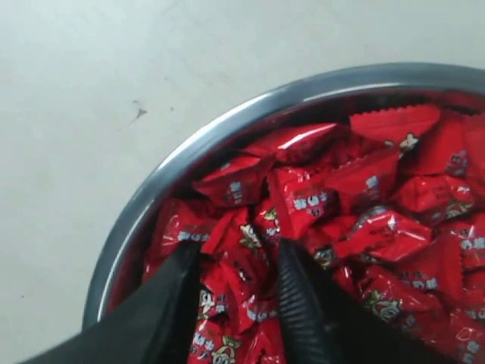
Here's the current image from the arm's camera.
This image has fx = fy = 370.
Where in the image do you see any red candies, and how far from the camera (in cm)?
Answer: <364, 228>, 14.2 centimeters
